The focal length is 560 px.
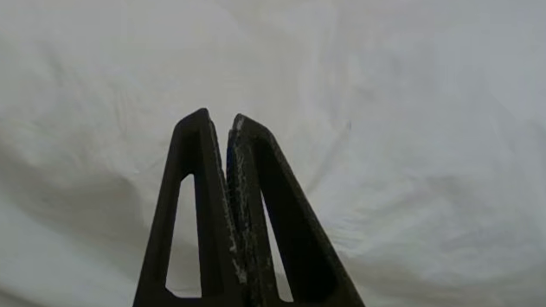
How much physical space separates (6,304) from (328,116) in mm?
270

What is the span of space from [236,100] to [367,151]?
91 millimetres

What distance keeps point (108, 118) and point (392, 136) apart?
0.600 feet

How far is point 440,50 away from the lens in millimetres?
393

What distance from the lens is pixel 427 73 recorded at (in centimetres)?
38.6

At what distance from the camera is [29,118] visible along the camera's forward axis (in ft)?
1.12

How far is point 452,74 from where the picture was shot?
387mm

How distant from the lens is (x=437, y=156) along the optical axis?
0.38 meters

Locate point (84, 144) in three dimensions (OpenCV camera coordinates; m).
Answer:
(-0.122, -0.005, 0.346)

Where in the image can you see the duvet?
(234, 15)

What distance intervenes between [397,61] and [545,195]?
0.419 ft

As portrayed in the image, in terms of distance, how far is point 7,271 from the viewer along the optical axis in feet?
1.22

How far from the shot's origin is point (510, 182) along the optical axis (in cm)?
38.5

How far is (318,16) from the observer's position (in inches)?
16.22

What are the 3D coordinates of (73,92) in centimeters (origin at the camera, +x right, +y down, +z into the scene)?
(-12.6, -3.8, 33.9)
